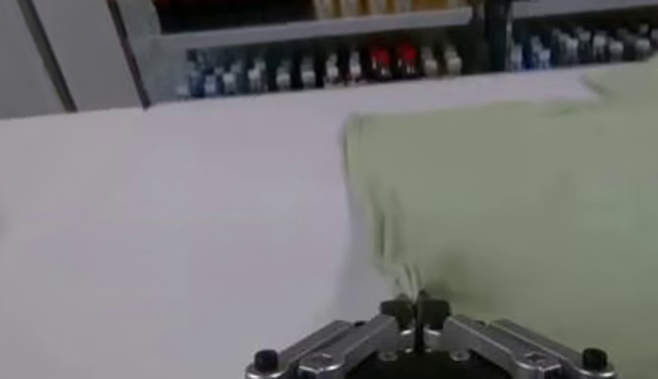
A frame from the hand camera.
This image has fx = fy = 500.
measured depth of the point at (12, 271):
48.3cm
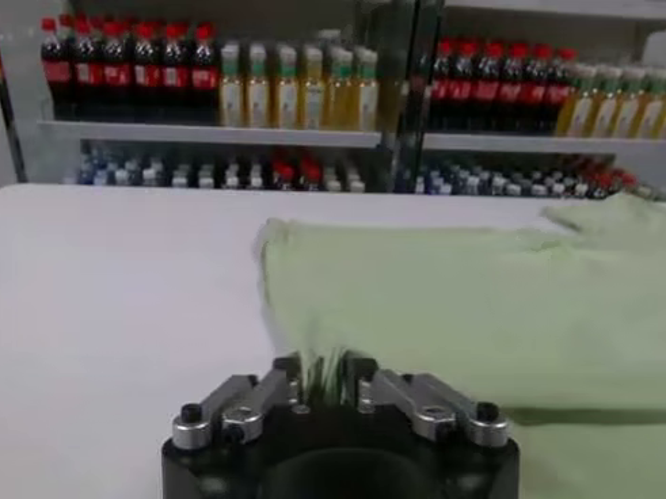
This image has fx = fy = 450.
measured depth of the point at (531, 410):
26.1cm
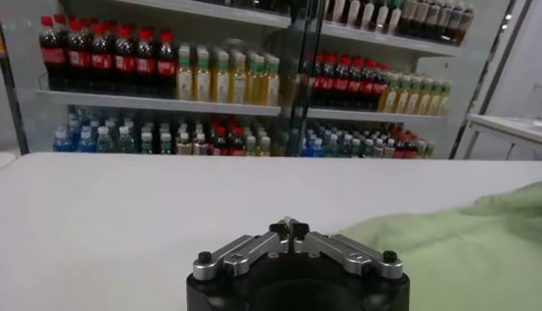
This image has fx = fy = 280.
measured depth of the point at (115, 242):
27.6cm
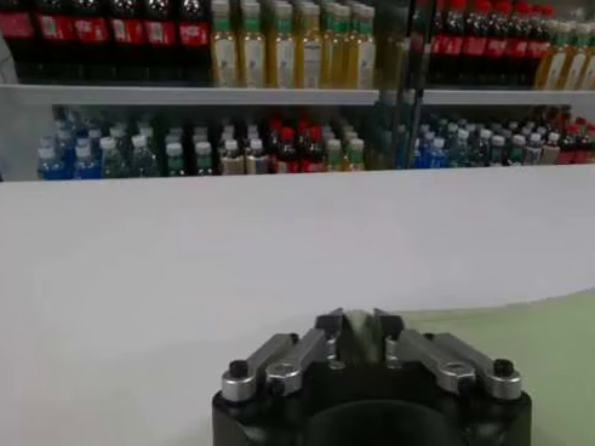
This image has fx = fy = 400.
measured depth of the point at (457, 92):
109.9cm
